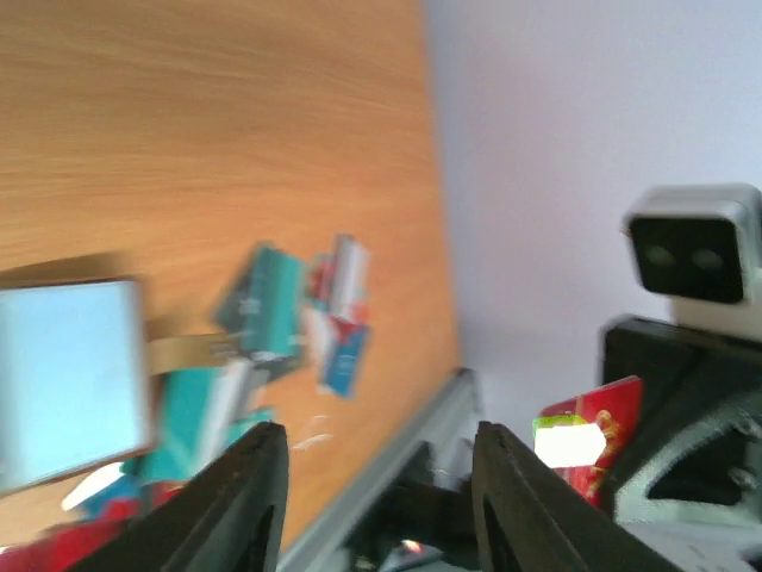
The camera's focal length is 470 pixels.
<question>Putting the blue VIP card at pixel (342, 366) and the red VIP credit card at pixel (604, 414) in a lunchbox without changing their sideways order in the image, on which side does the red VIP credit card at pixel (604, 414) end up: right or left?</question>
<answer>Right.</answer>
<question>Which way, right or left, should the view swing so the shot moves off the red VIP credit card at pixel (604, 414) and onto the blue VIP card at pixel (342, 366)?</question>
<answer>Left.</answer>
